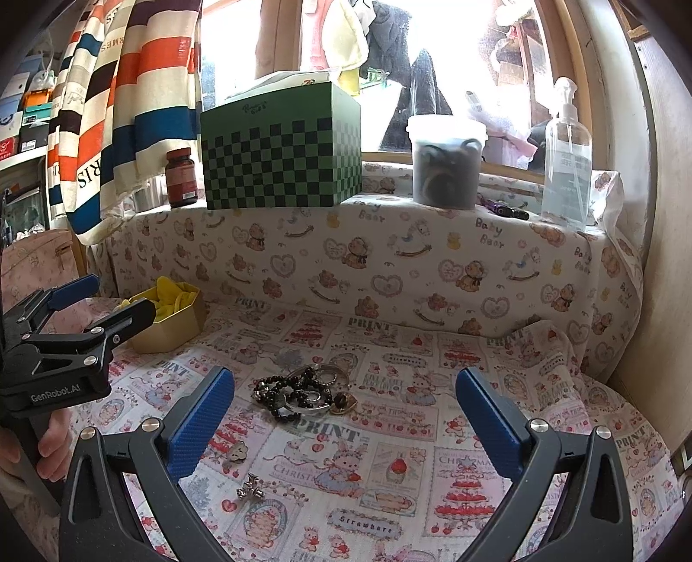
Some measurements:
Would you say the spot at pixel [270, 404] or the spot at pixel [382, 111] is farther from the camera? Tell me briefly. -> The spot at pixel [382, 111] is the more distant one.
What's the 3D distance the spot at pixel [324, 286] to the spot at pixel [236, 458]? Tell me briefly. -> Roughly 224 mm.
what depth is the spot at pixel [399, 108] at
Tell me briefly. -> 625 mm.
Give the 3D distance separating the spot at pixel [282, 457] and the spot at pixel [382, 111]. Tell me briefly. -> Around 811 mm.
